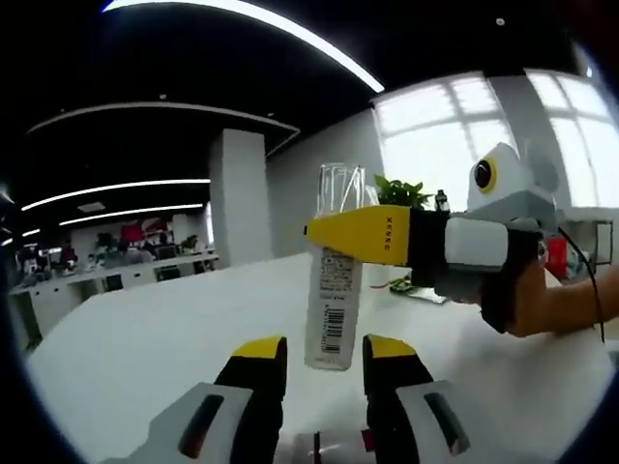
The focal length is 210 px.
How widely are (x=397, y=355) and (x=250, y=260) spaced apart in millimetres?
2815

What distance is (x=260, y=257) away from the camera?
9.268 feet

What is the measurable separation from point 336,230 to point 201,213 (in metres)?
5.48

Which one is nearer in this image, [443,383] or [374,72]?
[443,383]

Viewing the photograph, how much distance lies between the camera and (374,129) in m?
2.29

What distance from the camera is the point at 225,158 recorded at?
2469 millimetres

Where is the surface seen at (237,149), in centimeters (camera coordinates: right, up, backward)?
(-119.9, 136.4, -258.2)

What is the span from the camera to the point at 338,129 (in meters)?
2.66

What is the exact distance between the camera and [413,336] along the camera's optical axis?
19.8cm

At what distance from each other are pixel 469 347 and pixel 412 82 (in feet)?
9.50

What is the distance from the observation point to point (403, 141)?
2119 millimetres

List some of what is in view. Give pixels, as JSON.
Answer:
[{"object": "table", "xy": [145, 348]}]

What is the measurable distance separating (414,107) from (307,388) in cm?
279.8

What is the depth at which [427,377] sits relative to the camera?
0.06 m

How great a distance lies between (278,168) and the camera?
3668 millimetres

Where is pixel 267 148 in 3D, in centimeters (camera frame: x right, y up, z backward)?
(-101.1, 182.8, -356.0)

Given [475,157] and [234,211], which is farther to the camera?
[234,211]

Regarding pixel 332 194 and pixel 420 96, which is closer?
pixel 332 194
